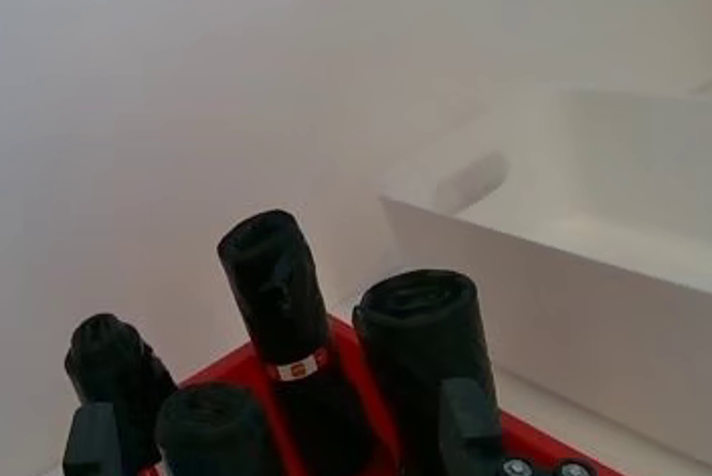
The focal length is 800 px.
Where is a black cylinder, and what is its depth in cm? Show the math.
Pixel: (268, 258)
Edges: (263, 362), (329, 336)
Size in the image = √((329 - 263)² + (362 - 336)²) = 71 px
Real size ≈ 3.7 cm
Depth = focal length × real size / size in the image = 800 × 3.7 / 71 = 41.7 cm
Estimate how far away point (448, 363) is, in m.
0.311
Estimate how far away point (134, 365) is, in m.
0.360
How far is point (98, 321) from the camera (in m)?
0.375
